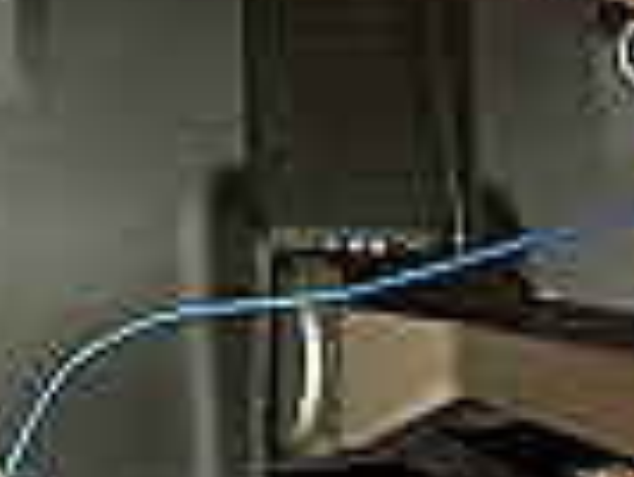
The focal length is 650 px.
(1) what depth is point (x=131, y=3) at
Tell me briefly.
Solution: Its depth is about 16.3 inches.
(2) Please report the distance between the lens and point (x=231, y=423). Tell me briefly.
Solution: Roughly 15.0 inches.
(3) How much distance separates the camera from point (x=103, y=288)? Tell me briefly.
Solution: 15.1 inches or so.
